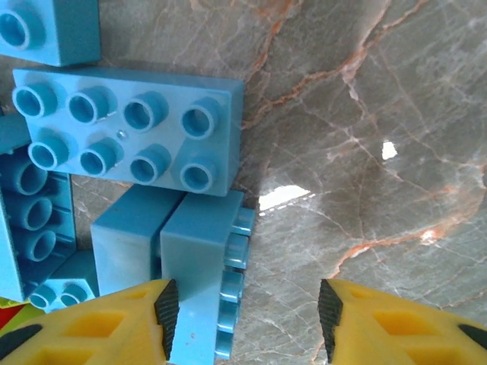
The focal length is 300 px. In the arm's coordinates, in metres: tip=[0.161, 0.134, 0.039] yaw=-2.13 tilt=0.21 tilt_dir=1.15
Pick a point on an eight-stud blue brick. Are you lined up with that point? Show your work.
Eight-stud blue brick: at (38, 241)
Where the gripper would land: (250, 281)
Offset right in the image ~ -0.085 m
Offset up in the image ~ 0.000 m
Image right, in the arm's axes = (cos(yaw), sin(yaw)) = (cos(-2.13), sin(-2.13)) = (-0.531, -0.848)
Image up, in the arm's axes = (-sin(yaw), cos(yaw)) = (0.848, -0.531)
Move = offset right * image right + offset up * image up = -0.085 * (-0.531, -0.848) + 0.000 * (0.848, -0.531) = (0.045, 0.072) m
Target = tip + move = (0.161, 0.134) + (0.045, 0.072) = (0.206, 0.206) m
Distance to move = sqrt(0.045**2 + 0.072**2) = 0.085 m
Lined up (within 0.02 m)? 0.085 >= 0.02, so no
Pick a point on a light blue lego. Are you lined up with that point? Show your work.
Light blue lego: at (203, 246)
Where the gripper would land: (250, 281)
Offset right in the image ~ -0.012 m
Offset up in the image ~ 0.019 m
Image right, in the arm's axes = (cos(yaw), sin(yaw)) = (cos(-2.13), sin(-2.13)) = (-0.531, -0.848)
Image up, in the arm's axes = (-sin(yaw), cos(yaw)) = (0.848, -0.531)
Move = offset right * image right + offset up * image up = -0.012 * (-0.531, -0.848) + 0.019 * (0.848, -0.531) = (0.022, 0.000) m
Target = tip + move = (0.161, 0.134) + (0.022, 0.000) = (0.183, 0.134) m
Distance to move = sqrt(0.022**2 + 0.000**2) = 0.022 m
Lined up (within 0.02 m)? 0.022 >= 0.02, so no
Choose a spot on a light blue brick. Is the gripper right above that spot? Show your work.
Light blue brick: at (125, 232)
Where the gripper would land: (250, 281)
Offset right in the image ~ -0.036 m
Offset up in the image ~ 0.021 m
Image right, in the arm's axes = (cos(yaw), sin(yaw)) = (cos(-2.13), sin(-2.13)) = (-0.531, -0.848)
Image up, in the arm's axes = (-sin(yaw), cos(yaw)) = (0.848, -0.531)
Move = offset right * image right + offset up * image up = -0.036 * (-0.531, -0.848) + 0.021 * (0.848, -0.531) = (0.037, 0.019) m
Target = tip + move = (0.161, 0.134) + (0.037, 0.019) = (0.198, 0.153) m
Distance to move = sqrt(0.037**2 + 0.019**2) = 0.042 m
Lined up (within 0.02 m)? 0.042 >= 0.02, so no
